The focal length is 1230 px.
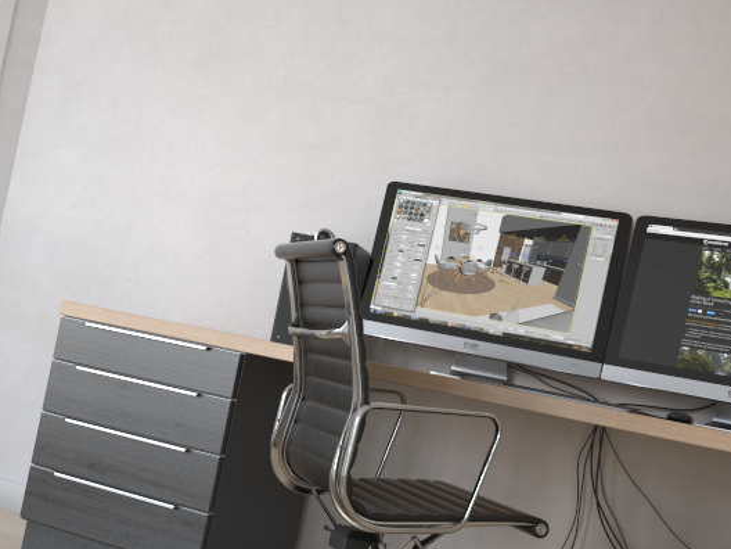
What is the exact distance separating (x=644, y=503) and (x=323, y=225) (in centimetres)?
129

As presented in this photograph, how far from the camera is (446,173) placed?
374 centimetres

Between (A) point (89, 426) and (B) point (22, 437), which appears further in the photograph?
(B) point (22, 437)

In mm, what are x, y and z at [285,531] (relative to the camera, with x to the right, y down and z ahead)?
(-237, 764, 3624)

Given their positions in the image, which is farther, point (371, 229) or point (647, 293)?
point (371, 229)

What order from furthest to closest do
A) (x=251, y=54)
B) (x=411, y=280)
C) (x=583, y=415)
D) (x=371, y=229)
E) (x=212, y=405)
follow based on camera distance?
(x=251, y=54), (x=371, y=229), (x=411, y=280), (x=212, y=405), (x=583, y=415)

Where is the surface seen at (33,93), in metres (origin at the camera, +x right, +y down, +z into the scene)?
(-1.21, -0.66, 4.46)

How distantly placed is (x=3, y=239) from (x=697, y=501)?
8.44 ft

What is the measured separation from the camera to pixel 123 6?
4343mm

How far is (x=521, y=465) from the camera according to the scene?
11.5 feet

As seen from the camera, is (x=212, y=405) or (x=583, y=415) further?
(x=212, y=405)

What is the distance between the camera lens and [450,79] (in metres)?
3.78

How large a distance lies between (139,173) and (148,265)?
327 mm

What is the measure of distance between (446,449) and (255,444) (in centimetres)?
59

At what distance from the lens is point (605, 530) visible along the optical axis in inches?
132

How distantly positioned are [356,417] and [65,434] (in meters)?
1.21

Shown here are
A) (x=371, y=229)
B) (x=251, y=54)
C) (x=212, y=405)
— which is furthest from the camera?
(x=251, y=54)

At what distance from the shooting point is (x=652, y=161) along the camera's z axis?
3483 mm

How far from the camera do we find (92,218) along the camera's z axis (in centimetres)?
426

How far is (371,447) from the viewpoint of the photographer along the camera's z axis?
3.70 m

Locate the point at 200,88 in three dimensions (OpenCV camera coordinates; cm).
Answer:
(-56, -63, 415)

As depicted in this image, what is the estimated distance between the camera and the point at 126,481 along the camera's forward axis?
3338mm

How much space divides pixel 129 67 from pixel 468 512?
2.30 m
